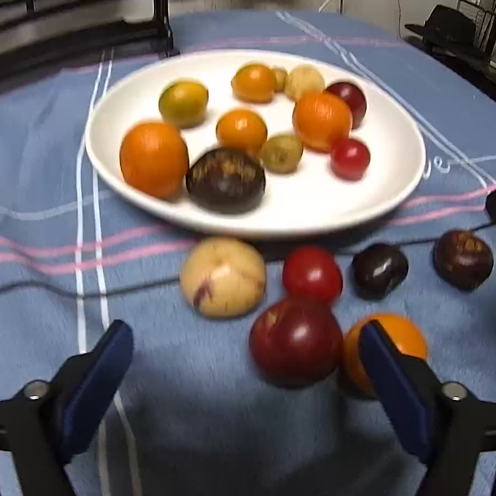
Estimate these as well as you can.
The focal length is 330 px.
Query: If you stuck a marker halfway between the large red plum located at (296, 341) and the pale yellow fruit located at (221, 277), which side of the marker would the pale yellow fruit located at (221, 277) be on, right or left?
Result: left
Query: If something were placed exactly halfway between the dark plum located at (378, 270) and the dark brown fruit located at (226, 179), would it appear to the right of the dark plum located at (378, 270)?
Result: no
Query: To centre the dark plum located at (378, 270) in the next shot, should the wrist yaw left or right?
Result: right
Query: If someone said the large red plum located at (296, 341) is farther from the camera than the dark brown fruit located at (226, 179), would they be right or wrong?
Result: wrong
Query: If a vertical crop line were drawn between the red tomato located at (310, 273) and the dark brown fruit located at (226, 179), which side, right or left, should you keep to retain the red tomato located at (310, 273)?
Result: right
